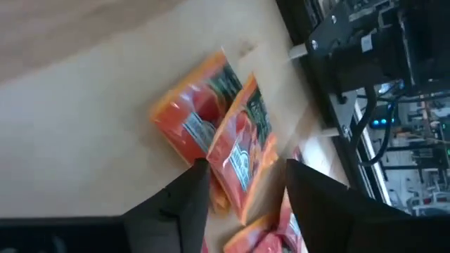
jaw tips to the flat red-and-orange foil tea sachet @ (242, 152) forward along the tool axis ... 2.4 centimeters
